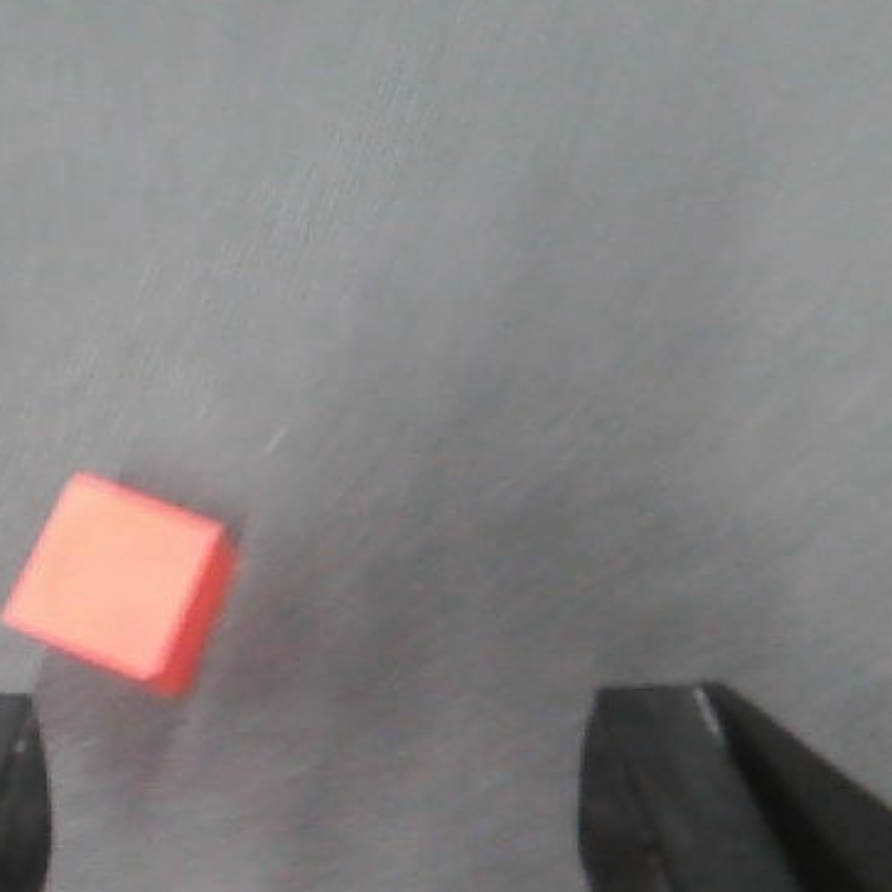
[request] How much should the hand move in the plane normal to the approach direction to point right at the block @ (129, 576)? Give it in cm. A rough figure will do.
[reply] Move the gripper 3 centimeters to the left and 5 centimeters down.
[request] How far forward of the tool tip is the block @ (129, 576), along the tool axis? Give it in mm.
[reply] Around 129 millimeters forward.
